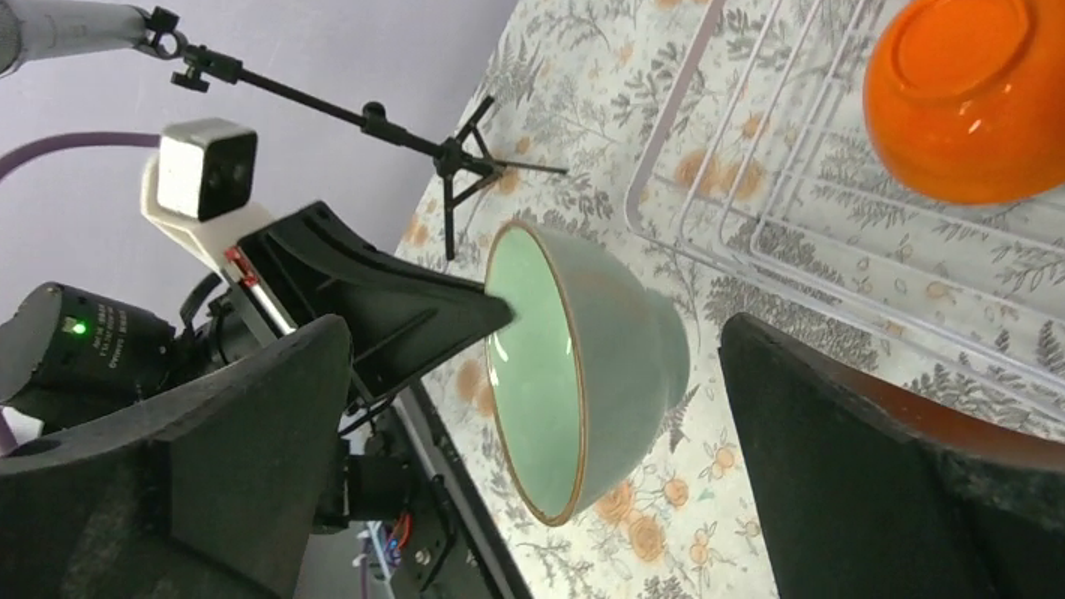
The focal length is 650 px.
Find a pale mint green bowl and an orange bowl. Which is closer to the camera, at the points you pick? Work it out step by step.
Pale mint green bowl: pixel (587, 355), depth: about 20.9 cm
Orange bowl: pixel (998, 54), depth: about 26.3 cm
Compare the depths: 20.9 < 26.3
Closer to the camera: pale mint green bowl
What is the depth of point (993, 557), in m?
0.061
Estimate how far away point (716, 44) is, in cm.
49.6
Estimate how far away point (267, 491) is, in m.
0.104
